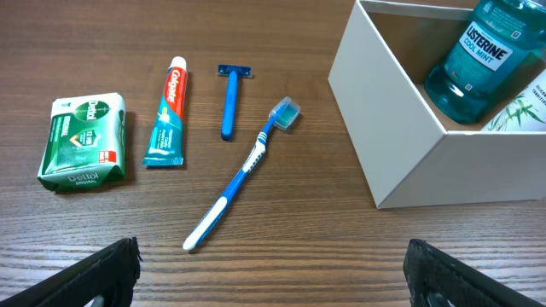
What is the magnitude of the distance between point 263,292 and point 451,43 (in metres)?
0.349

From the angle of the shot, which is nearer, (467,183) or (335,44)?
(467,183)

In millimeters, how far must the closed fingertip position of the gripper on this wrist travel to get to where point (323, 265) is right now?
136

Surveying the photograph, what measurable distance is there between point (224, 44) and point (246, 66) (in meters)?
0.068

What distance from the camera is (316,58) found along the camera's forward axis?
0.390 meters

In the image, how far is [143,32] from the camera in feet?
1.231

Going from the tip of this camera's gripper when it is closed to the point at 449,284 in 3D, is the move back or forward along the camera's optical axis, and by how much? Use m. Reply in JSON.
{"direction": "back", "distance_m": 0.024}

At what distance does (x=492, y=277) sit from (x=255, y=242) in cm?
19.8

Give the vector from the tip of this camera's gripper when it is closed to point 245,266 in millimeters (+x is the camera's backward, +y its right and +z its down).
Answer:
(-111, -21, 50)

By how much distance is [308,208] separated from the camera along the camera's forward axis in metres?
0.243

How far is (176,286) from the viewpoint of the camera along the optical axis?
7.58 inches

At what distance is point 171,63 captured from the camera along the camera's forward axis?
31.0 cm

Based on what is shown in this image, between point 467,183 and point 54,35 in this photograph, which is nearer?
point 467,183

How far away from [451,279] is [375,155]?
187 millimetres

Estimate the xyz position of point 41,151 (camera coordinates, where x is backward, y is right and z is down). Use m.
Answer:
(-0.242, -0.206, -0.002)

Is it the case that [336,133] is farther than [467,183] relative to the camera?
Yes

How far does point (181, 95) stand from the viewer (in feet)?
0.942

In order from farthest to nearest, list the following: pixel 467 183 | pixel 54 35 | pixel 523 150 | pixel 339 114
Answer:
pixel 54 35, pixel 339 114, pixel 467 183, pixel 523 150

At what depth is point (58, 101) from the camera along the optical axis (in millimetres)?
247

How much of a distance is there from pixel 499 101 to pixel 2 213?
48.0 cm

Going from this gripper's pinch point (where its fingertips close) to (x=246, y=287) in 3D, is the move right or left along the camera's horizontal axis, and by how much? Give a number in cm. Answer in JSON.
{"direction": "left", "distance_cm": 1.9}

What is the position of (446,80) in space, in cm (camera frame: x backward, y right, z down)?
(-32.9, 20.6, -8.8)

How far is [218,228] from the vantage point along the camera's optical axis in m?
0.222

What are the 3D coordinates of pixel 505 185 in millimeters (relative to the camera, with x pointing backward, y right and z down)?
(-245, 206, 28)

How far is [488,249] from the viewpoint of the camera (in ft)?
0.794

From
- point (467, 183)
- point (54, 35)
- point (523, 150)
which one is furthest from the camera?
point (54, 35)

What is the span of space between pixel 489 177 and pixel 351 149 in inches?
4.69
